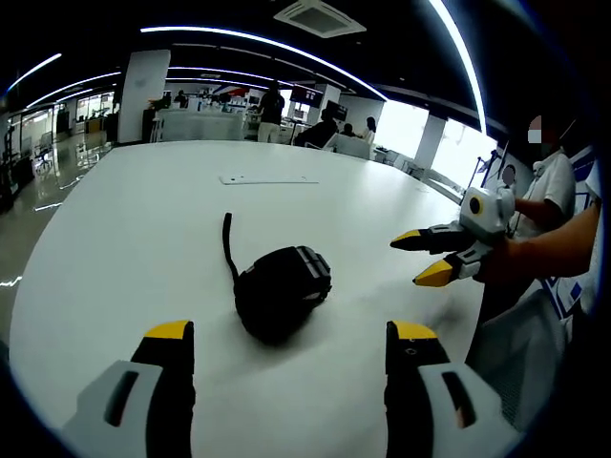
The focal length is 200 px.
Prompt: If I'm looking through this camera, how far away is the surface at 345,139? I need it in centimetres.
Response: approx. 154 centimetres

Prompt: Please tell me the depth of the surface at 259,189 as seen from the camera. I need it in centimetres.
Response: approx. 48 centimetres

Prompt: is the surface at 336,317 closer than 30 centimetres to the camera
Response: yes

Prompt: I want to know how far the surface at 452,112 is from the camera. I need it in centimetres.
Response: approx. 367 centimetres

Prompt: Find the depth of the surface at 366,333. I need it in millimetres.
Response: approx. 207 millimetres

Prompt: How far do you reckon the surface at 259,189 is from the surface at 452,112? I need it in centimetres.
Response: approx. 639 centimetres

